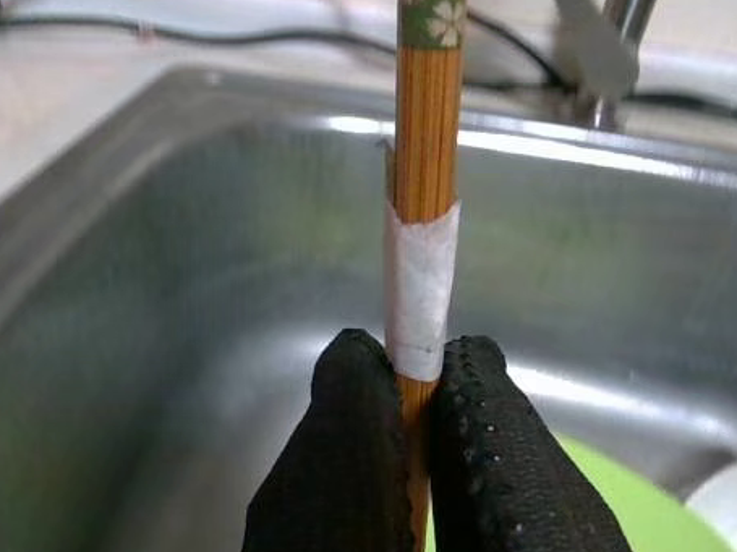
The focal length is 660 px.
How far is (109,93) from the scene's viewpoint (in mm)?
364

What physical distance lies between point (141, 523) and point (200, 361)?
0.092 m

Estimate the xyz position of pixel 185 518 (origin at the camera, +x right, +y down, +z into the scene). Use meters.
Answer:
(-0.097, 0.128, 0.333)

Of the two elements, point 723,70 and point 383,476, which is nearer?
point 383,476

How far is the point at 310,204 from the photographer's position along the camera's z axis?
1.267 ft

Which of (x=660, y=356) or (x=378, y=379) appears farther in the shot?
(x=660, y=356)

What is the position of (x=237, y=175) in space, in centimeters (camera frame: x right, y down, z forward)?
(-7.2, -5.4, 35.5)

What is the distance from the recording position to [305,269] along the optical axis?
0.405 m

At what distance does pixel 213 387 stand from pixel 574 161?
9.90 inches

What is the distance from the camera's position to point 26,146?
300mm

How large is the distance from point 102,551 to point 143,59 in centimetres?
29.1

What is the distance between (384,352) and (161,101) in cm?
31.6

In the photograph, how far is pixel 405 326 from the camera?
0.083 m

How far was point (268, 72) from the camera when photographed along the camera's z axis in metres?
0.418

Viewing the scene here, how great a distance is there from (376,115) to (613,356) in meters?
0.232

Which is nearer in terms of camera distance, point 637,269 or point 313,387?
point 313,387

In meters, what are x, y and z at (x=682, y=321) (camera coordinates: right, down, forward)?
(0.209, 0.030, 0.426)

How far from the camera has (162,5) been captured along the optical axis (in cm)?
45.4

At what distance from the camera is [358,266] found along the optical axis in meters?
0.413

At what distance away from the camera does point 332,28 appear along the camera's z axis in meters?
0.454
